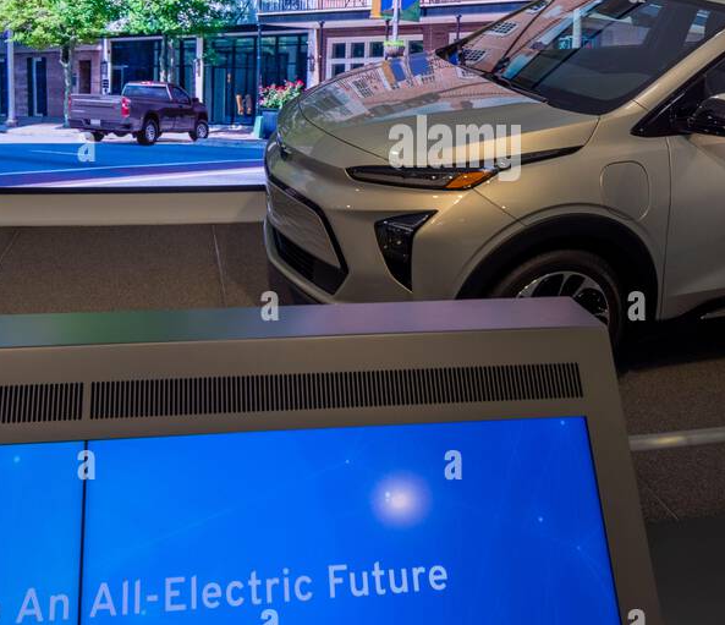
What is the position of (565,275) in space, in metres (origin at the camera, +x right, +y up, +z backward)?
(0.82, 0.15, -4.20)

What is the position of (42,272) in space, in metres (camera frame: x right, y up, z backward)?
(-1.89, 0.25, -6.44)

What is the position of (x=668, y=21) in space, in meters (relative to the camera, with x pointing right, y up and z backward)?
(1.42, 1.35, -4.66)

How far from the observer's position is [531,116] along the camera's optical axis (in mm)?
4166

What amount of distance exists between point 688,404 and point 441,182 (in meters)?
1.40

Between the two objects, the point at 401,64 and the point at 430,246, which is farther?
the point at 401,64

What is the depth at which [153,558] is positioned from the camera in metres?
1.34

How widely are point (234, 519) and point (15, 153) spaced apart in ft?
24.1

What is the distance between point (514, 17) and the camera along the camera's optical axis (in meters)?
5.79

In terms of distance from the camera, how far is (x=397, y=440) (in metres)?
1.42

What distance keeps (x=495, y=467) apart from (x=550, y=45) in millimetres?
3931

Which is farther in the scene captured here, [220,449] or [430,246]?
[430,246]

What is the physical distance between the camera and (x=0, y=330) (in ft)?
4.81

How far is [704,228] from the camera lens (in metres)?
4.24

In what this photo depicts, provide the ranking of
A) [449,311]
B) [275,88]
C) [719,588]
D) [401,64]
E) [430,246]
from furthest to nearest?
1. [275,88]
2. [401,64]
3. [430,246]
4. [719,588]
5. [449,311]

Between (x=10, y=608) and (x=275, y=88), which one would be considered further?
(x=275, y=88)

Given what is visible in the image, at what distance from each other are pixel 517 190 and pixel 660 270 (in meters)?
0.75

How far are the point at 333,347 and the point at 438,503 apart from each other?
0.25 metres

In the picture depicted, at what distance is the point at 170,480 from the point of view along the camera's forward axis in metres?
1.37

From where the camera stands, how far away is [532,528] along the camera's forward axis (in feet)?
4.61

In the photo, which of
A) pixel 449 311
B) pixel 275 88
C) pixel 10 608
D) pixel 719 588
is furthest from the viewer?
pixel 275 88

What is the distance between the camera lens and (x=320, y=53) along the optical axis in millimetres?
8291

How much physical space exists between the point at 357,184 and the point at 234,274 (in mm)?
2437
